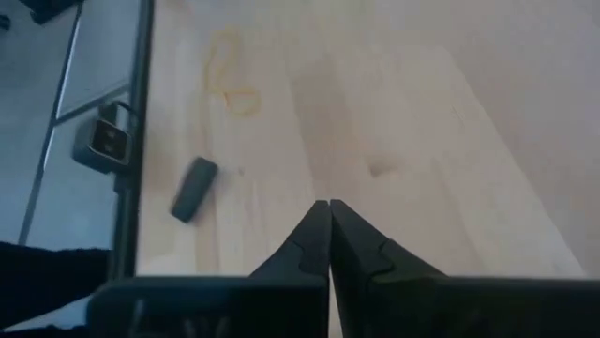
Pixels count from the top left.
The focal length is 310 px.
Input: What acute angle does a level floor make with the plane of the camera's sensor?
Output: Around 32 degrees
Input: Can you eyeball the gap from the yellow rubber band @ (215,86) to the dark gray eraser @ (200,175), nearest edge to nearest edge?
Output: Around 7.0 centimetres
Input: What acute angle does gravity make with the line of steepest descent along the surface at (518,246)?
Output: Around 90 degrees
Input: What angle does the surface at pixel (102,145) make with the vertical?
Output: Around 5 degrees
